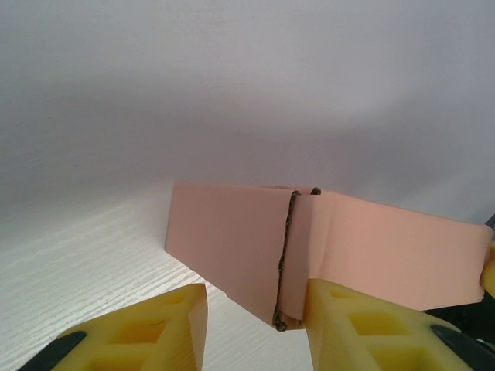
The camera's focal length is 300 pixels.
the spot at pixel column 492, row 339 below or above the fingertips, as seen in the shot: below
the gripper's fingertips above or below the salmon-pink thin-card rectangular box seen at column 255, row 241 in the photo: below
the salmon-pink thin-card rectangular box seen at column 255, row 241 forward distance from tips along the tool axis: 0.5 in
